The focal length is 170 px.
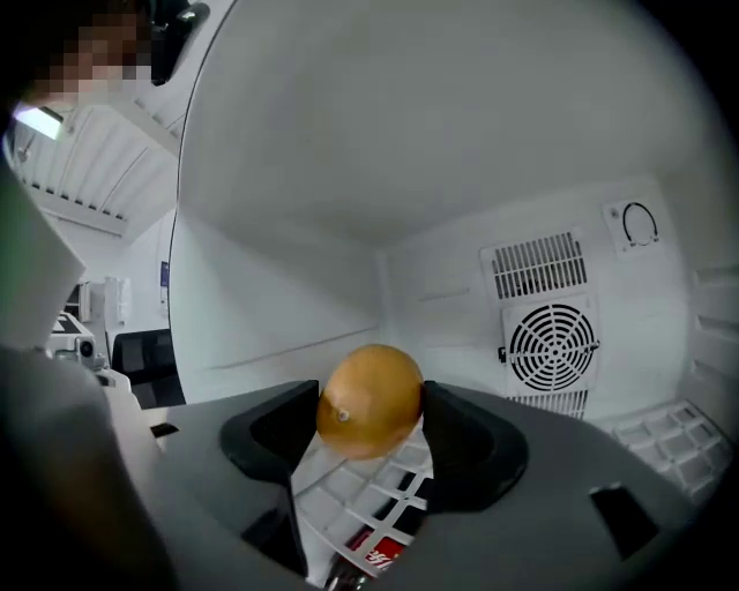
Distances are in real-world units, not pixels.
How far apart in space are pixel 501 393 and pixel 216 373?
23.3 cm

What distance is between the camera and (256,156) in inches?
2.38

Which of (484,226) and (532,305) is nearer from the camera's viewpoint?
(532,305)

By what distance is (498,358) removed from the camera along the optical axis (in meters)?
0.139

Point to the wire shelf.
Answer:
(357, 499)

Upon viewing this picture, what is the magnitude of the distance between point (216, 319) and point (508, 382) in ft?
0.789

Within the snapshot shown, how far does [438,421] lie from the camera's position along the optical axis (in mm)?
68

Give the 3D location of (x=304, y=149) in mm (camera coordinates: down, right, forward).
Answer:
(-68, -31, 65)

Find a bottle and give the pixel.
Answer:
[375,552]

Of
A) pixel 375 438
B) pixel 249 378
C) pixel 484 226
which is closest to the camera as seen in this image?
pixel 375 438

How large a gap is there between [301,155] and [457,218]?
5.78 inches

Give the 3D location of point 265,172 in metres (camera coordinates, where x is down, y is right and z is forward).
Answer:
(-0.063, -0.054, 0.071)

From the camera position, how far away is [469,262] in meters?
0.156

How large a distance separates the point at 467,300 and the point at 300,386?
0.518 feet

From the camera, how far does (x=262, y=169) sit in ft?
0.225

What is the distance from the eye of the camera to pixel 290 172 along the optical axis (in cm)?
7.6

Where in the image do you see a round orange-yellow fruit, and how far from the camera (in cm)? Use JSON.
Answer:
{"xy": [371, 398], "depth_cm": 7.5}

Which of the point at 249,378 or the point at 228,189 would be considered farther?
the point at 249,378

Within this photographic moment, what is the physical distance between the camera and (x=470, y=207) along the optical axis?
0.134 meters

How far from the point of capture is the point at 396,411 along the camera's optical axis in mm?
76
